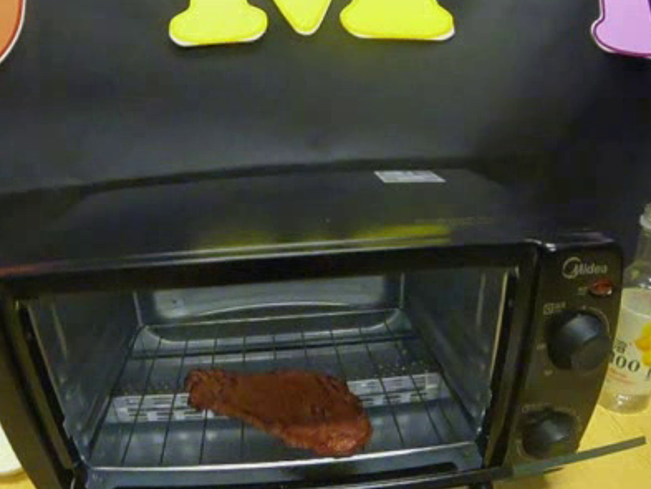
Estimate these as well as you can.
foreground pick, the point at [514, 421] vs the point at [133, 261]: the point at [133, 261]
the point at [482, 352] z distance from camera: 11 inches
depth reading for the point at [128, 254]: 9 inches
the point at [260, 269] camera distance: 9 inches
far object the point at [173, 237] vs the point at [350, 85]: the point at [350, 85]
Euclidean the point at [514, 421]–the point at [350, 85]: 19 inches
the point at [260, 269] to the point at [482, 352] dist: 6 inches
